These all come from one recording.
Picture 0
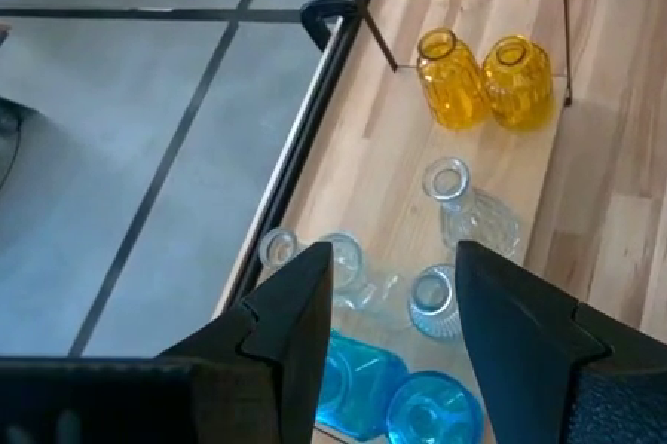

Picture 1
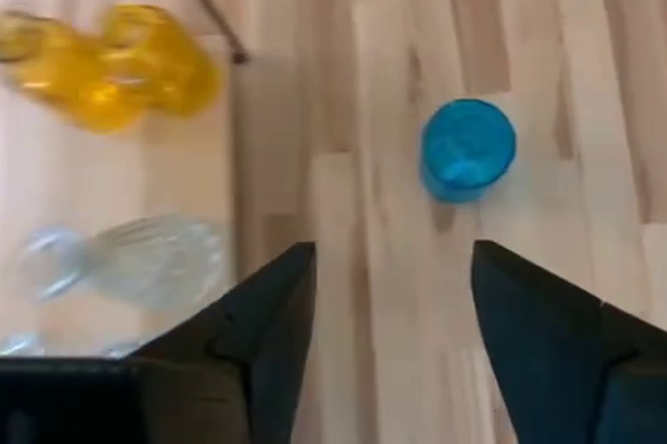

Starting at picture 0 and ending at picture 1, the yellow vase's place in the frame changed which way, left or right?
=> Left.
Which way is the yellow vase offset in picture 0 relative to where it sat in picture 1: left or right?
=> Right.
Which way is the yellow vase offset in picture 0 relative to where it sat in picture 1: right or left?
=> Right.
